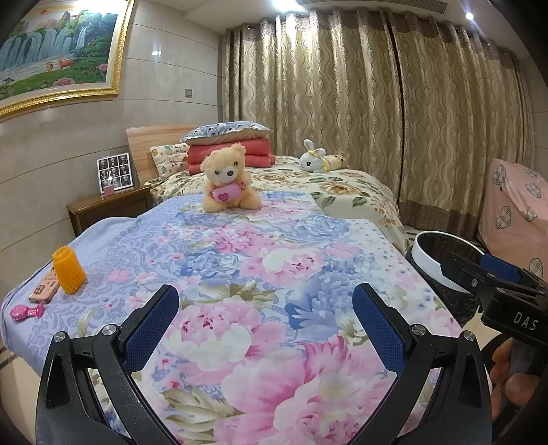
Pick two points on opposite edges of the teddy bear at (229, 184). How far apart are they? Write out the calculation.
True size ≈ 18.8 cm
Edges: (227, 147), (231, 208)
Apparent size = √((231 − 227)² + (208 − 147)²) = 61 px
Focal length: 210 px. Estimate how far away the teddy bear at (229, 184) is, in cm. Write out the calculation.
Depth = focal length × true size / apparent size = 210 × 18.8 / 61 = 64.7 cm
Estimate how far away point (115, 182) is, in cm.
111.4
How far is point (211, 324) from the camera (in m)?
0.24
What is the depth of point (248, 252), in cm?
40.9
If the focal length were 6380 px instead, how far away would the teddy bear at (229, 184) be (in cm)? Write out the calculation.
Depth = focal length × true size / apparent size = 6380 × 18.8 / 61 = 1966.3 cm
